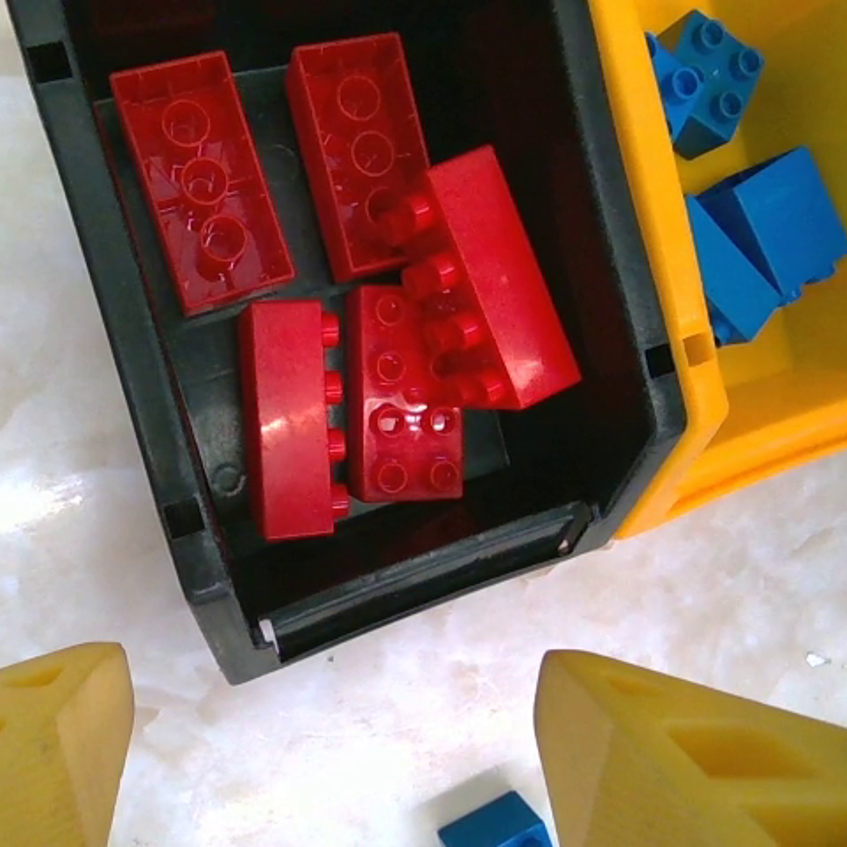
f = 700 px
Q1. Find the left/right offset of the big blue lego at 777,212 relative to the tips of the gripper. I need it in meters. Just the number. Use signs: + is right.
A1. 0.140

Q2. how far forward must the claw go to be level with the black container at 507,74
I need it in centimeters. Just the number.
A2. 12.7

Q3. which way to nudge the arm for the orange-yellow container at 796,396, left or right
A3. right

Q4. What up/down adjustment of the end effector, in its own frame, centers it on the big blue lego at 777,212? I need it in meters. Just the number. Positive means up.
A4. 0.038

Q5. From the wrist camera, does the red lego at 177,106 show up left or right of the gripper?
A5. left

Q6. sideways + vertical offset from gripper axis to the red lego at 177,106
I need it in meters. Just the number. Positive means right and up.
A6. (-0.043, 0.068)

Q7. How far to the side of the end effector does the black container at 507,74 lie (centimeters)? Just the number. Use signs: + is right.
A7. 4.3

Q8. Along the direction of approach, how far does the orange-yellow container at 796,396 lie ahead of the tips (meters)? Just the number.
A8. 0.142

